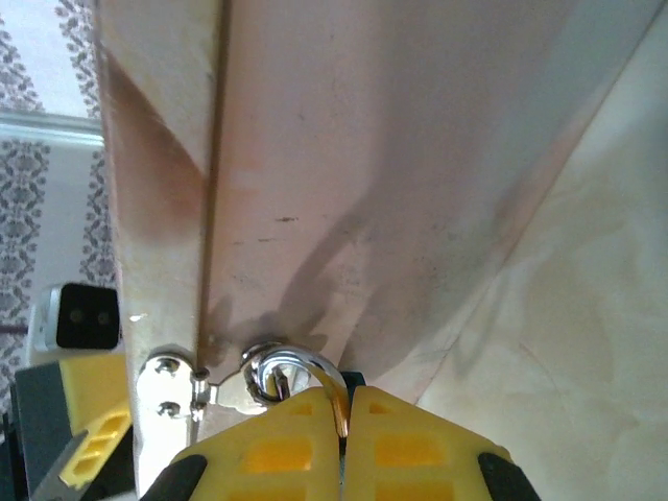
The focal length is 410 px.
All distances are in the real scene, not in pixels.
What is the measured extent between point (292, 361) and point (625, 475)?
66 millimetres

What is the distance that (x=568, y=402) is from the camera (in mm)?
84

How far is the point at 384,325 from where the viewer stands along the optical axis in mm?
103

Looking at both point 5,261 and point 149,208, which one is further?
point 5,261

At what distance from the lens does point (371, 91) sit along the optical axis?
0.204 feet

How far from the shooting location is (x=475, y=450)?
0.212 feet

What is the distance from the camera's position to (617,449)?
0.243 feet

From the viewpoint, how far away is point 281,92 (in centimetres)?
5.9

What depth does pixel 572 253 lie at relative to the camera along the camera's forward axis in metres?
0.084

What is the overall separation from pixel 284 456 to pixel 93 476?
0.169 m

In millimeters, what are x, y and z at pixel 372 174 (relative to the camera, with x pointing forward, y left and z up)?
(72, -7, 14)

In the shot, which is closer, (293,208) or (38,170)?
(293,208)

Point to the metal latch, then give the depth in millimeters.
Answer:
(172, 381), 92 millimeters

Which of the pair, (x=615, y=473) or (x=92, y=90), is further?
(x=92, y=90)

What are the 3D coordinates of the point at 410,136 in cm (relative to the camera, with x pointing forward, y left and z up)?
(6.9, -1.3, 2.0)

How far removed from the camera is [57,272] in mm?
669

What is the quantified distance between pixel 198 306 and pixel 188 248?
0.048 ft
